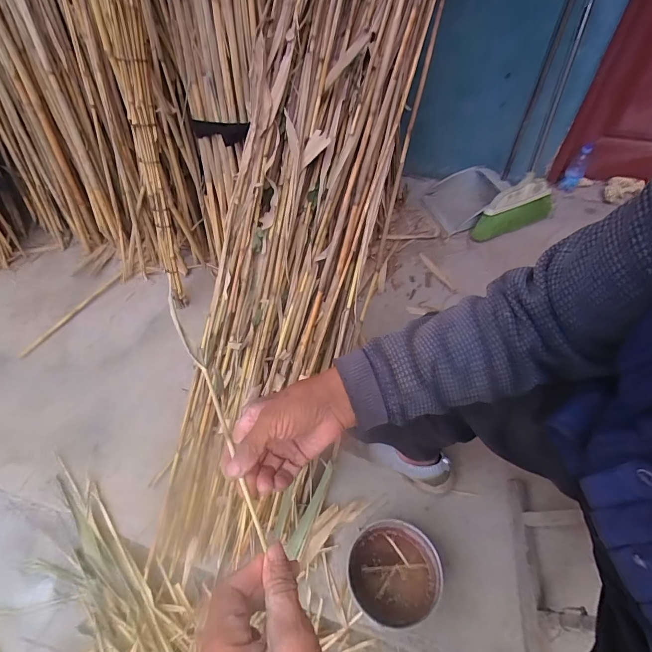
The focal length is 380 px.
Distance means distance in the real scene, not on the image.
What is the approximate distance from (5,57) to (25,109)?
0.122 meters

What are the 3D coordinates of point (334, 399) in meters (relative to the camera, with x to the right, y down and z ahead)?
(0.008, 0.069, 0.362)

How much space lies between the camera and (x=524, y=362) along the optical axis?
368mm

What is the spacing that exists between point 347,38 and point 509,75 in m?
0.946

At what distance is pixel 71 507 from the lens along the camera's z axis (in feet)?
2.625

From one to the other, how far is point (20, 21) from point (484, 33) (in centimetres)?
118.9

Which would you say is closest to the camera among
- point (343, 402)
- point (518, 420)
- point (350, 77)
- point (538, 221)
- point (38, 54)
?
point (343, 402)

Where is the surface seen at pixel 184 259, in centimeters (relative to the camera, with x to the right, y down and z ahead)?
(-46.8, -22.0, 127.5)

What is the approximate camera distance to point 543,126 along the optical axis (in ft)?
3.950

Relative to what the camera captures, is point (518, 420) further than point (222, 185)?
No

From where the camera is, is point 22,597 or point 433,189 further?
point 433,189

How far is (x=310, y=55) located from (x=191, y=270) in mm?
848

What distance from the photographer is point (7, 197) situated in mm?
1238

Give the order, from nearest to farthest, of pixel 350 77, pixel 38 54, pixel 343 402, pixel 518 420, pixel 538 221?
pixel 343 402, pixel 518 420, pixel 350 77, pixel 38 54, pixel 538 221

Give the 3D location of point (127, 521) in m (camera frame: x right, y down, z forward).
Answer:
(-0.404, 0.398, 0.783)

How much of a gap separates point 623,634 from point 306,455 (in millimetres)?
339

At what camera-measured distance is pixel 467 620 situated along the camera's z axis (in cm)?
66.8

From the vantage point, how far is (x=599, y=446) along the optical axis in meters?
0.307

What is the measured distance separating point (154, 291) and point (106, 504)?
0.644m

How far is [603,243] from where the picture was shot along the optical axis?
0.298 metres

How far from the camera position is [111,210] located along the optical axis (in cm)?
122.2

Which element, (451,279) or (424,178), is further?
(424,178)

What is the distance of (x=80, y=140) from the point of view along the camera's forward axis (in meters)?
1.107
